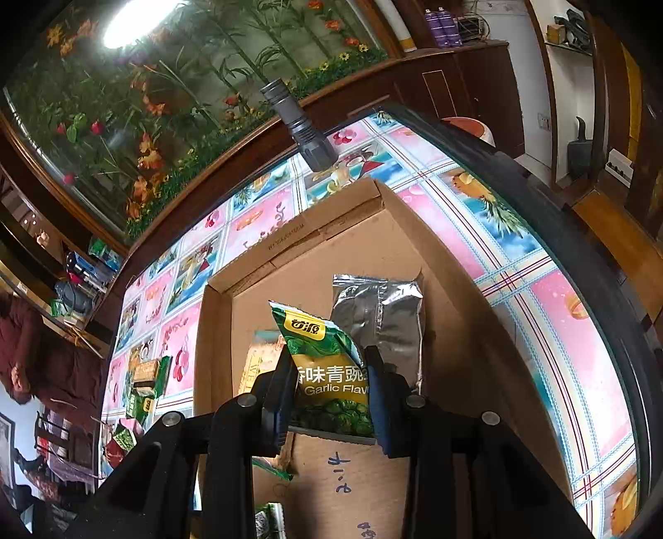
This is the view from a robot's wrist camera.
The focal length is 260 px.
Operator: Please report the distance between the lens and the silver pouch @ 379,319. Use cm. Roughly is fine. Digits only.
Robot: 14
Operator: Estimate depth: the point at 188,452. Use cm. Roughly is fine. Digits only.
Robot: 6
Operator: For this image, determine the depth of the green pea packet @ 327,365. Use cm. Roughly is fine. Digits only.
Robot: 10
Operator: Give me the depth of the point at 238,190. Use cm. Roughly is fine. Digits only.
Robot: 47
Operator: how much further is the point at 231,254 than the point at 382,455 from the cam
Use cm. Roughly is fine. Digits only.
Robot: 22
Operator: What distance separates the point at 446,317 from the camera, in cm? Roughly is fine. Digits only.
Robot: 15
